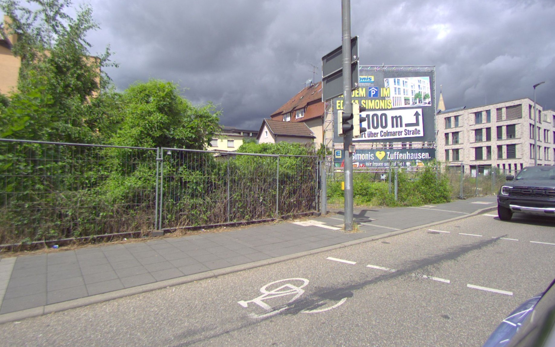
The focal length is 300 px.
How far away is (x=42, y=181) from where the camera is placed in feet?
20.0

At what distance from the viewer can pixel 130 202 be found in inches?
270

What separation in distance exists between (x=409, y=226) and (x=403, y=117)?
10795mm

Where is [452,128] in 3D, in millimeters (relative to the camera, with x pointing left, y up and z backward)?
(-36381, 9133, -63103)

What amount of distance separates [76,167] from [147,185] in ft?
7.99

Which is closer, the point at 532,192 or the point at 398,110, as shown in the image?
the point at 532,192

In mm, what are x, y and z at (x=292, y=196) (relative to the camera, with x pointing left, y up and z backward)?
(-465, -718, -9598)

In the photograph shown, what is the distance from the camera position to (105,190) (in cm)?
740

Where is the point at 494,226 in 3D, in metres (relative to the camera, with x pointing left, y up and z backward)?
(-6.17, -1.45, -8.66)

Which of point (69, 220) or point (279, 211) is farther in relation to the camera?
point (279, 211)

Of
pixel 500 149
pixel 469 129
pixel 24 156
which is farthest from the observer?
pixel 469 129

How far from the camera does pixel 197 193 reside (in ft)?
25.7

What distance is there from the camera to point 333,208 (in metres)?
12.2

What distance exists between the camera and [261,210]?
8.58 meters

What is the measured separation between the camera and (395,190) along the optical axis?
1379 centimetres

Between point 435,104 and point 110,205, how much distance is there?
696 inches

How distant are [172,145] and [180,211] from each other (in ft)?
5.29

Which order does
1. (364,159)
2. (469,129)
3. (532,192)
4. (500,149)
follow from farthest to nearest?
(469,129) > (500,149) > (364,159) > (532,192)

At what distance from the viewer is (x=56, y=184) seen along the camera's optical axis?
20.6ft

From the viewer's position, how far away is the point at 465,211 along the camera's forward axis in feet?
37.3

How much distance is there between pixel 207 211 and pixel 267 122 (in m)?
22.5

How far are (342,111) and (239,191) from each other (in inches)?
133

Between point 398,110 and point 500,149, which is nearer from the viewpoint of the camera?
point 398,110
